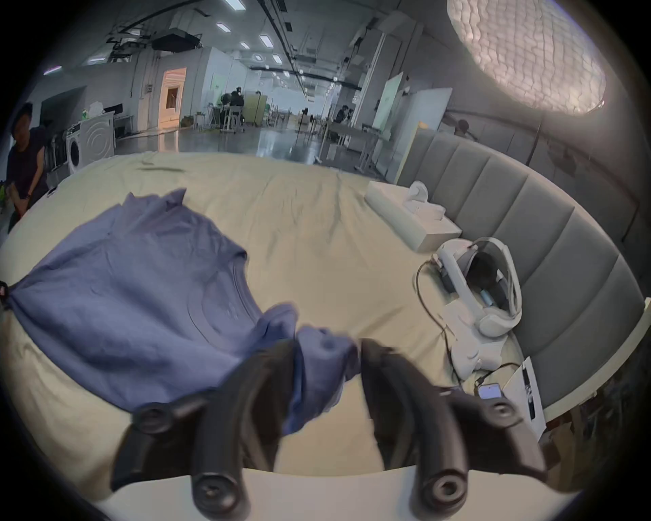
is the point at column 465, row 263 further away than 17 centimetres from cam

Yes.

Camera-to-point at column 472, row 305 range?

Around 30.4 centimetres.

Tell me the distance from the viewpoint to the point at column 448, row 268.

Around 37.1 centimetres.

